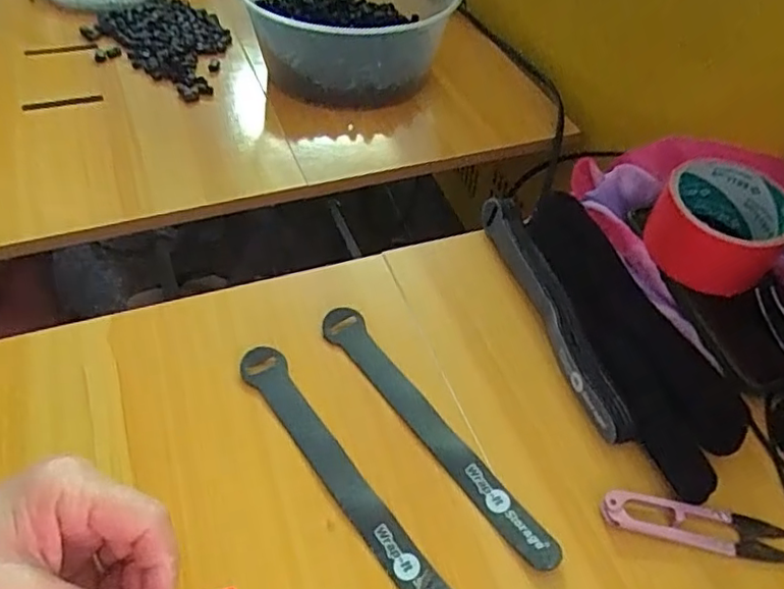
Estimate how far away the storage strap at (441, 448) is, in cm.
37.4
